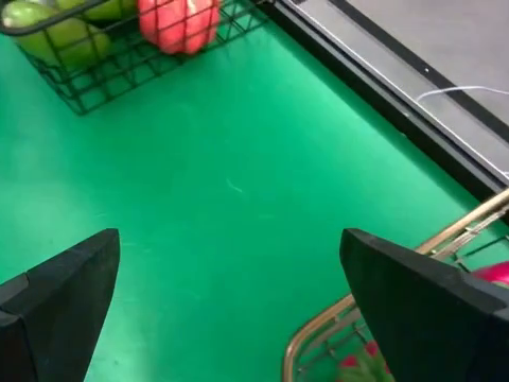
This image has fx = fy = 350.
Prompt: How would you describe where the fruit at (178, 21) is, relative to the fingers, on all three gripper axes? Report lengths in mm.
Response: 36 millimetres to the left, 88 millimetres up and 239 millimetres forward in the hand's frame.

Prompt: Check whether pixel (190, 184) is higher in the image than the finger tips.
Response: Yes.

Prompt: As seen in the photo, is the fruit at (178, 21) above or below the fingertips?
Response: The fruit at (178, 21) appears above the fingertips in the photo.

